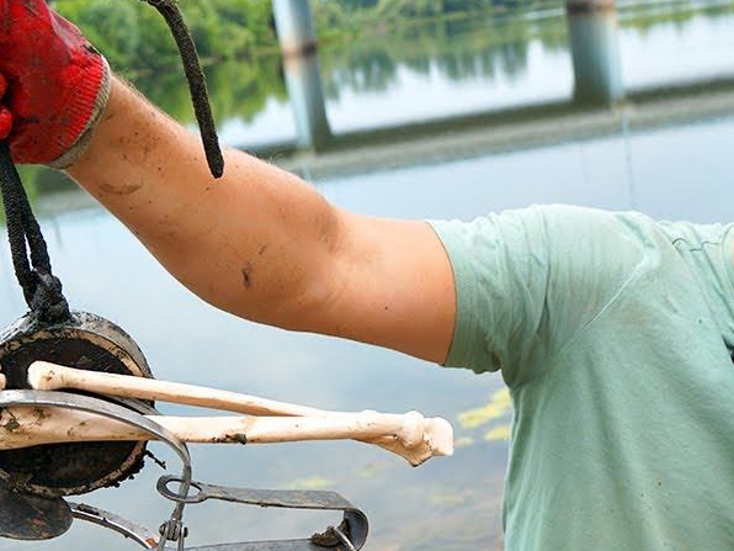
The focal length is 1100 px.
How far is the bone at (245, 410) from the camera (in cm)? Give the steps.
Opposite edges: (6, 420), (455, 439)
Actual size ≈ 24.9 cm
Size in pixels = √((455 − 6)² + (439 − 420)²) = 449 px
Depth = focal length × actual size ÷ size in pixels = 1100 × 24.9 ÷ 449 = 61.0 cm
